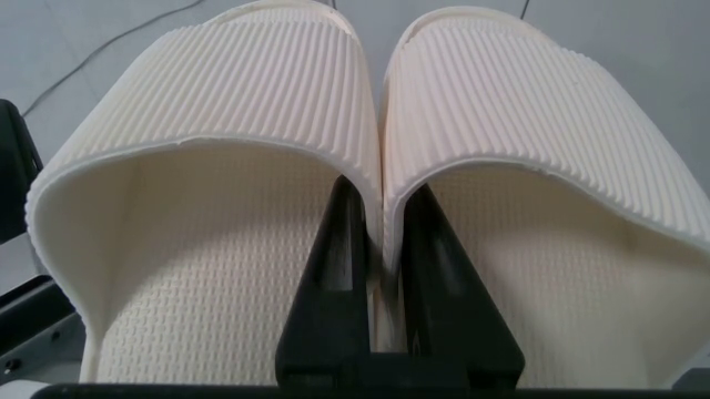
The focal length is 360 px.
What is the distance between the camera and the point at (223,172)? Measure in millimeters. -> 130 mm.
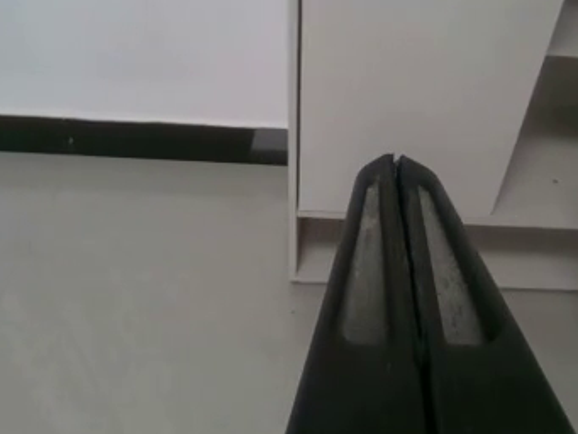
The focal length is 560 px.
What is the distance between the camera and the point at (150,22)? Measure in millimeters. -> 843 mm.
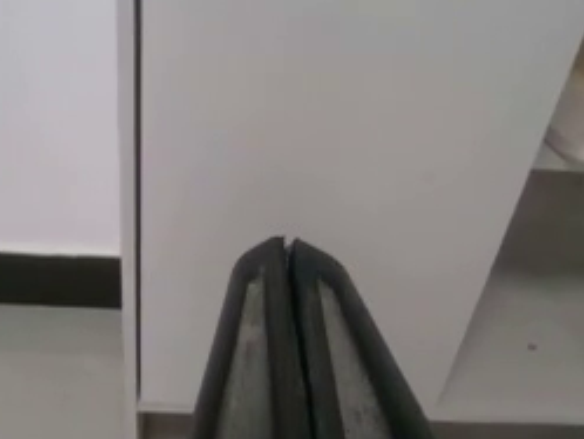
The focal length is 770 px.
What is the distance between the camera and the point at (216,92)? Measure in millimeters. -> 460 mm.
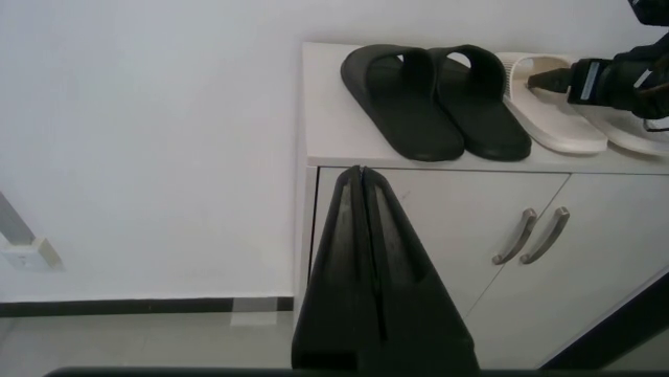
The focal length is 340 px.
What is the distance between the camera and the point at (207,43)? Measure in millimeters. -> 509 mm.
